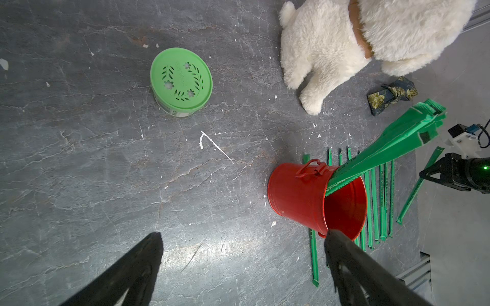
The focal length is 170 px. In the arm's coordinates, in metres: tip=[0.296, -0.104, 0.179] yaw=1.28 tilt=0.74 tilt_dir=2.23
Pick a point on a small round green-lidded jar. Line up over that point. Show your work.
Small round green-lidded jar: at (181, 79)
Where the gripper would land: (189, 198)
Gap right in the picture ~ -0.023 m
Gap up in the picture ~ 0.133 m
Picture right, in the arm's axes = (cos(yaw), sin(yaw)) = (cos(1.28), sin(1.28)) = (0.287, 0.958)
Picture up, in the arm's axes = (-sin(yaw), cos(yaw)) = (-0.958, 0.287)
Move = gap right * picture right + gap up * picture up = -0.023 * (0.287, 0.958) + 0.133 * (-0.958, 0.287) = (-0.134, 0.016) m
Goal = tip + move = (0.296, -0.104) + (-0.134, 0.016) = (0.162, -0.088) m
Length of the move = sqrt((-0.134)**2 + 0.016**2) = 0.135 m
Lined up already (within 0.02 m)? 0.135 >= 0.02, so no
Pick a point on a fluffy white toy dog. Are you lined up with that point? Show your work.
Fluffy white toy dog: at (409, 29)
Where the gripper would land: (189, 198)
Gap right in the picture ~ 0.219 m
Gap up in the picture ~ 0.194 m
Picture right, in the arm's axes = (cos(yaw), sin(yaw)) = (cos(1.28), sin(1.28)) = (0.287, 0.958)
Picture up, in the arm's axes = (-sin(yaw), cos(yaw)) = (-0.958, 0.287)
Move = gap right * picture right + gap up * picture up = 0.219 * (0.287, 0.958) + 0.194 * (-0.958, 0.287) = (-0.123, 0.265) m
Goal = tip + move = (0.296, -0.104) + (-0.123, 0.265) = (0.173, 0.161) m
Length of the move = sqrt((-0.123)**2 + 0.265**2) = 0.292 m
Lined up (within 0.02 m)? 0.292 >= 0.02, so no
